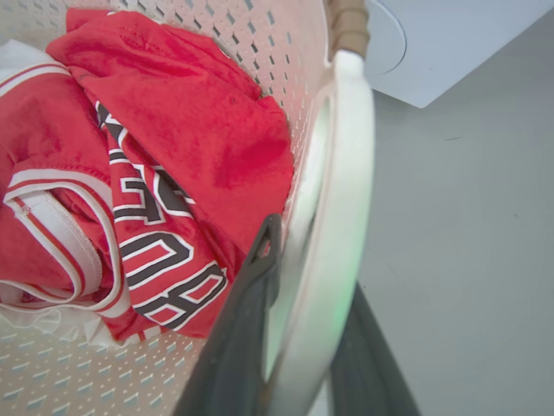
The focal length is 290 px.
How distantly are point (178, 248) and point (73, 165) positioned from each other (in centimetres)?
9.3

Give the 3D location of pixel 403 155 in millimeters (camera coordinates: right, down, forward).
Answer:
(147, -62, 325)

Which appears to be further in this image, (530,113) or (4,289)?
(530,113)

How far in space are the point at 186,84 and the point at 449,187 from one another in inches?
11.68

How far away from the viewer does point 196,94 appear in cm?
19.1

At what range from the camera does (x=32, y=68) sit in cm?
19.5

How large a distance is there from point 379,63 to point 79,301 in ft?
1.04

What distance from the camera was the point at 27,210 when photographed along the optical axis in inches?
7.47

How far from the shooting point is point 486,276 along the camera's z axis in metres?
0.31

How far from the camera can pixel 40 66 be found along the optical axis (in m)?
0.20

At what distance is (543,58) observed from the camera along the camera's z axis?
32.3 cm

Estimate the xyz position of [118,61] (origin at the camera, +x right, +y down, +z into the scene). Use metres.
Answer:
(-0.107, -0.099, 0.194)

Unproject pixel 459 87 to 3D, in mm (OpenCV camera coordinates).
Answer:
(216, -143, 324)

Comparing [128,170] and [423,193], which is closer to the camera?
[128,170]

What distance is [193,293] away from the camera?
17.2 centimetres

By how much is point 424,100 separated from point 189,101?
0.791ft

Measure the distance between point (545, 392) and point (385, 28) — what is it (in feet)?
1.35

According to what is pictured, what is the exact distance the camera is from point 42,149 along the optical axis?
0.19 metres

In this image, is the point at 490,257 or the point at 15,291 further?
the point at 490,257

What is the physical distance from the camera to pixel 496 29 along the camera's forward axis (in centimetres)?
18.2

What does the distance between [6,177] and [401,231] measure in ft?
1.16
